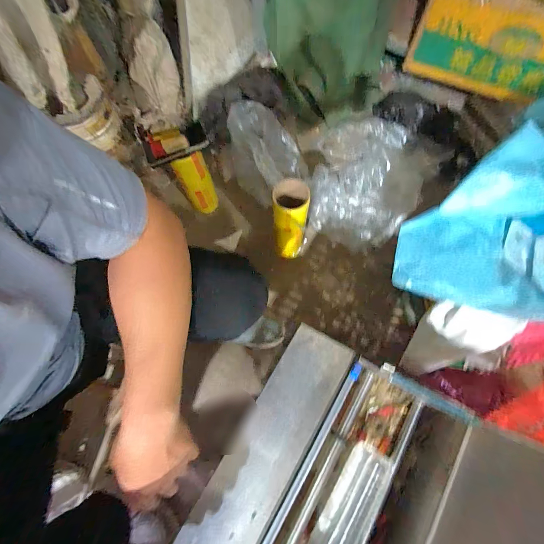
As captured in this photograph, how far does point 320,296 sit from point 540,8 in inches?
32.12

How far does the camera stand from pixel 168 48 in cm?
102.9

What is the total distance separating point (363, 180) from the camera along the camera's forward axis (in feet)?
2.977

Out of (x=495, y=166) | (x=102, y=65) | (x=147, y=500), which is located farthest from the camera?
(x=102, y=65)

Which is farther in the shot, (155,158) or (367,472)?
(155,158)

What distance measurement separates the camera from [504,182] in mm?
409

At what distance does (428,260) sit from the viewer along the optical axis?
0.482m

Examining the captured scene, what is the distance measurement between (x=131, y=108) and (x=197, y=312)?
3.118 ft

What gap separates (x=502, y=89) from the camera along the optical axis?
2.584 ft

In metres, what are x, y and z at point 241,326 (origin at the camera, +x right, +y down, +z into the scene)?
(-0.043, 0.076, 0.399)

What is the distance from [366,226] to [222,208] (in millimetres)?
495

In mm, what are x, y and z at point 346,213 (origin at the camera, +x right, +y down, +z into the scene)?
(240, -190, 926)

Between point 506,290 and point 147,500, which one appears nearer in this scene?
point 147,500

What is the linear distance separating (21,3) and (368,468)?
1196 millimetres

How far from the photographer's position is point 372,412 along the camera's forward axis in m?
0.490

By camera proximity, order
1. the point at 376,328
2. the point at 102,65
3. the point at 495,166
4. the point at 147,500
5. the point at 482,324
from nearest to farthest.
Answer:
the point at 147,500 < the point at 495,166 < the point at 482,324 < the point at 376,328 < the point at 102,65

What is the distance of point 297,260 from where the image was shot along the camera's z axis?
3.065 ft

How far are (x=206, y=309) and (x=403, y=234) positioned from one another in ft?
1.167

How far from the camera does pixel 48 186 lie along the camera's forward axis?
0.733ft

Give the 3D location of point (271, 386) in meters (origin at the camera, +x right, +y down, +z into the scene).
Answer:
(0.000, 0.178, 0.442)

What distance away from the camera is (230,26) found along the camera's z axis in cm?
110.2

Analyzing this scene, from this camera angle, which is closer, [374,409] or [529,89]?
[374,409]

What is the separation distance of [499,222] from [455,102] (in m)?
0.905
